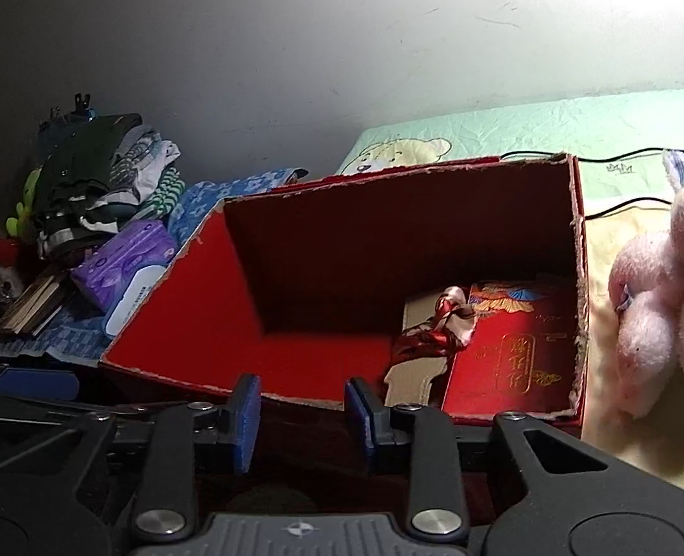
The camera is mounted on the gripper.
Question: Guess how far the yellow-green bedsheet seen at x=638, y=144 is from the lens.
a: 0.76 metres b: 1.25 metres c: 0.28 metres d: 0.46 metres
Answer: d

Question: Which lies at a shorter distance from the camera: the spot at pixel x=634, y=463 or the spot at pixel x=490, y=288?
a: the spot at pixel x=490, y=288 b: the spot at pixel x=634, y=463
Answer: b

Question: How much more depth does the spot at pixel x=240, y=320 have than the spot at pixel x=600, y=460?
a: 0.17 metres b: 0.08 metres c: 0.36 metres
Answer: c

